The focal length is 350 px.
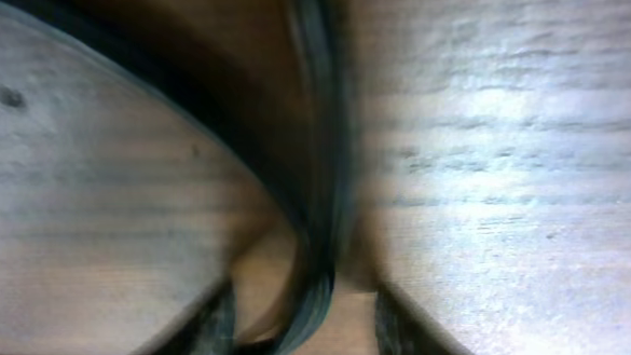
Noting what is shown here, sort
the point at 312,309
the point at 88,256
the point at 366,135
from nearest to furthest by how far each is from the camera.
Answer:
the point at 366,135 < the point at 88,256 < the point at 312,309

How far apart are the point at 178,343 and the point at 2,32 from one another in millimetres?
55

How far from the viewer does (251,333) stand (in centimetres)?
11.9

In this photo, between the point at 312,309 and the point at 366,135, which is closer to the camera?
the point at 366,135

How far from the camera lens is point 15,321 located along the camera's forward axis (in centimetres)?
11.0

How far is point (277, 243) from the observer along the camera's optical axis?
0.270ft

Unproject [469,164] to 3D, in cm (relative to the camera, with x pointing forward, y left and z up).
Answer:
(6.7, -2.9, 0.2)

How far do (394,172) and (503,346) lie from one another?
0.108m

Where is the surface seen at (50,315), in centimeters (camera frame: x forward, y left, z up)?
(10.8, 8.4, -4.4)

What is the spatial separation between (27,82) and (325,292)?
0.268 feet

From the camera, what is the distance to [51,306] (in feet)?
0.341

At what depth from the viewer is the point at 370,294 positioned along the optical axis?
0.333ft

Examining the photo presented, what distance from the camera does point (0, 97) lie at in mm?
53

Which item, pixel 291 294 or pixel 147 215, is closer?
pixel 147 215

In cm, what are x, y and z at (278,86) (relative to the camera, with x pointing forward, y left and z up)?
(5.3, 0.6, 1.4)

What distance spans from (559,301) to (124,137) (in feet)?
0.417

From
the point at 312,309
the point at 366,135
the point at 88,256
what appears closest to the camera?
the point at 366,135

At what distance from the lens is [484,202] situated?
0.246 ft

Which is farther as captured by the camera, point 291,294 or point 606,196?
point 291,294

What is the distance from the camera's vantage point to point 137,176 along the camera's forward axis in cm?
6.6

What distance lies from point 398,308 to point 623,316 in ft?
0.316

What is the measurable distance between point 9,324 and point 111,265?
0.197 feet

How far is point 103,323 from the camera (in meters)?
0.113
